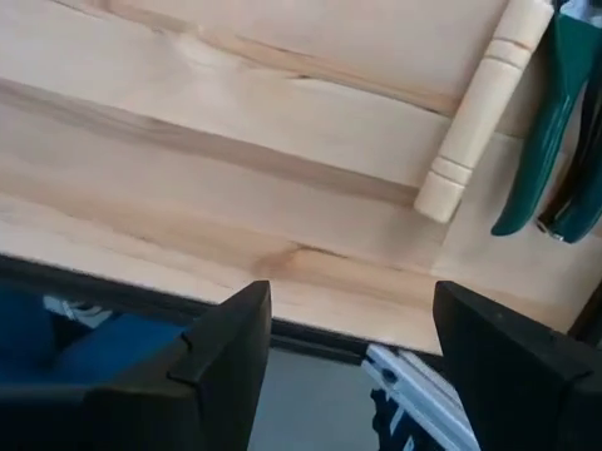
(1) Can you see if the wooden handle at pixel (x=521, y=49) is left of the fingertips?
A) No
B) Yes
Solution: A
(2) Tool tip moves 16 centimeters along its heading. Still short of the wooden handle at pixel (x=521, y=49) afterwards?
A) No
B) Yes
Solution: A
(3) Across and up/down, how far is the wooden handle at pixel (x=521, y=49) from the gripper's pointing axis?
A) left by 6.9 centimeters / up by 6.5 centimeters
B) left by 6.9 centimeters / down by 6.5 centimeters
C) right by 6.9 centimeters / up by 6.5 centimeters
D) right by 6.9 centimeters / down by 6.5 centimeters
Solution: C
